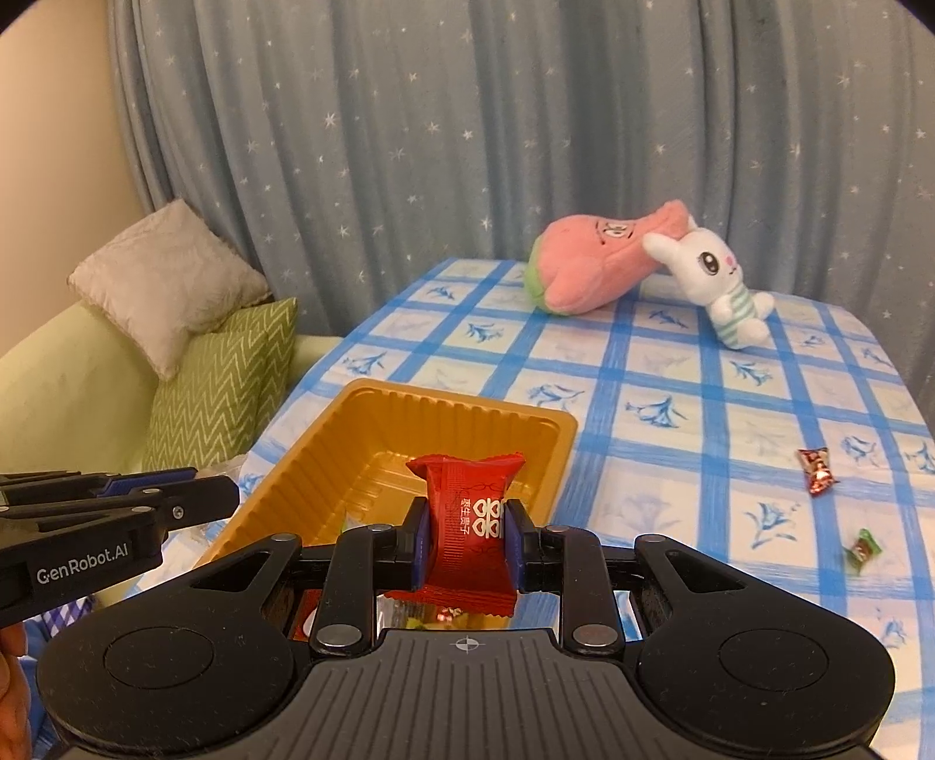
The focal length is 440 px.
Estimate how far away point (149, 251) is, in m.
0.861
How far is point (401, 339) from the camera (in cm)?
58.7
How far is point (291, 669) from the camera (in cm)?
4.8
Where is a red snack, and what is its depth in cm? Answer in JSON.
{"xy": [468, 576], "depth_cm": 12.9}
